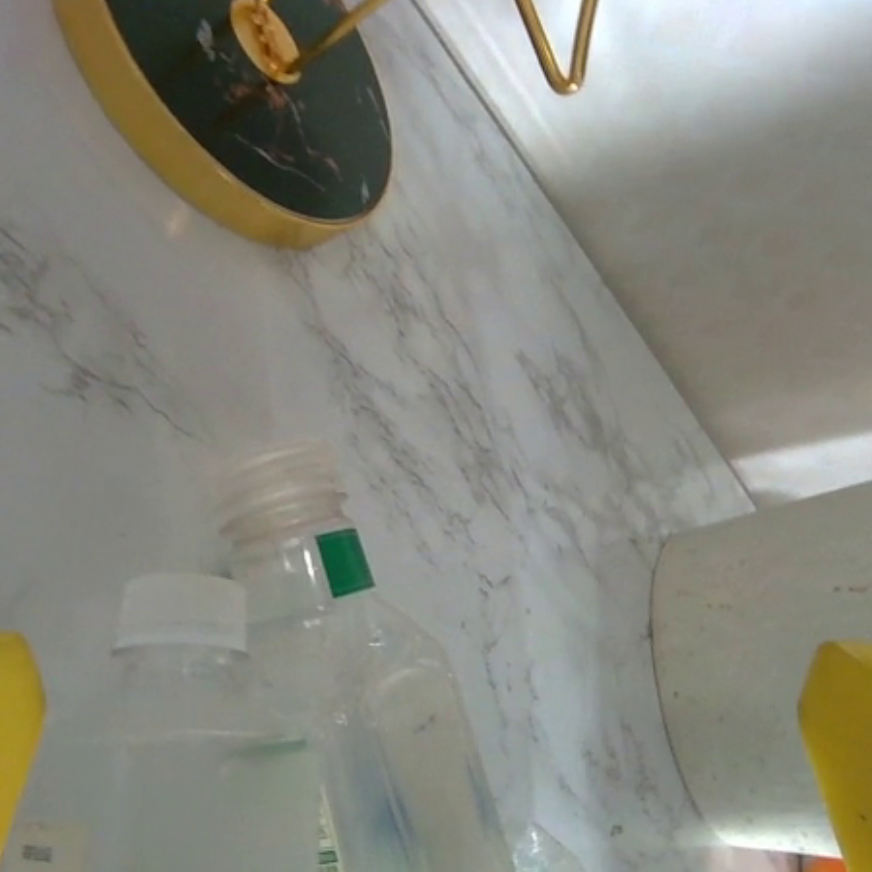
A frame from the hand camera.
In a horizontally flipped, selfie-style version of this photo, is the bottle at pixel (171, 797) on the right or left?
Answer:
right
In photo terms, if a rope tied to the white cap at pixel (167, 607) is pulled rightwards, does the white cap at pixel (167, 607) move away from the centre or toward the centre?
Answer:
toward the centre
